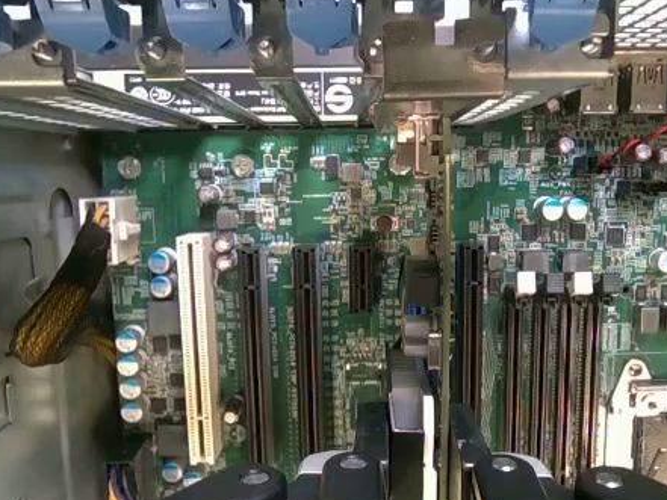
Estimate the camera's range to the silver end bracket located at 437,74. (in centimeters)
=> About 11.1 centimeters from the camera.
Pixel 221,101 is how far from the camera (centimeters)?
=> Its depth is about 15.4 centimeters.
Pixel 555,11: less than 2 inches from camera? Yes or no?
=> no
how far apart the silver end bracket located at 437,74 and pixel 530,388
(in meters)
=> That's roughly 0.158 meters.
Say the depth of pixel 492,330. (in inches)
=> Looks like 9.0 inches.
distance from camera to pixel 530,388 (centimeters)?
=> The camera is 22.8 centimeters from pixel 530,388.
